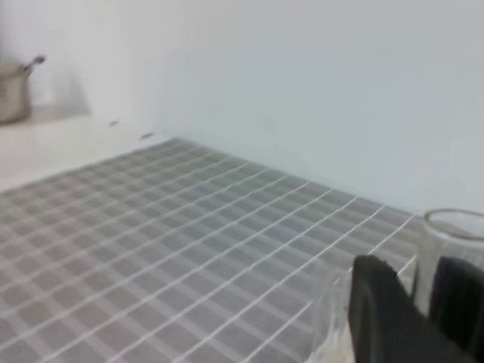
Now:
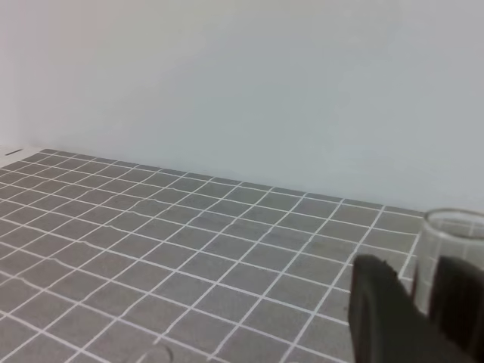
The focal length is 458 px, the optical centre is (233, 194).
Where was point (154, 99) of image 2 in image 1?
[272, 114]
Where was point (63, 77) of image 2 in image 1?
[201, 86]
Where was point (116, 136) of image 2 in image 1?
[234, 137]
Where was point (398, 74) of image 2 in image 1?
[472, 128]
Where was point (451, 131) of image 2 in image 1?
out of view
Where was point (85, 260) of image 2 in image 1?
[219, 228]
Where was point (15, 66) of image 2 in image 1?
[162, 71]
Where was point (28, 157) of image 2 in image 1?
[161, 143]
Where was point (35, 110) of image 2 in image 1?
[171, 106]
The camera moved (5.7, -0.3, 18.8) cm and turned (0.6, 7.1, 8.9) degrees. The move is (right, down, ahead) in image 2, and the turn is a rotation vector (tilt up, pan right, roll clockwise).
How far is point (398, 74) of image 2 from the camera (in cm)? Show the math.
Match in image 1: (472, 128)
Lens distortion: small
With the camera's turn undone = (472, 128) rotated by (-0.6, -7.1, -8.9) degrees = (392, 106)
Parallax in y = 106 − 74 = 32 px
Pixels from centre = 106 − 194 = -88 px
Depth = (focal length × move down − pixels from centre × move ahead) / parallax = (458 × (-0.3) − (-88) × 18.8) / 32 = (-137.4 − (-1654.4)) / 32 = 1517 / 32 = 47.4 cm
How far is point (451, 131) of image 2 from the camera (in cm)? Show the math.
Match in image 1: out of view, so can't triangulate
Depth ≈ 46.9 cm
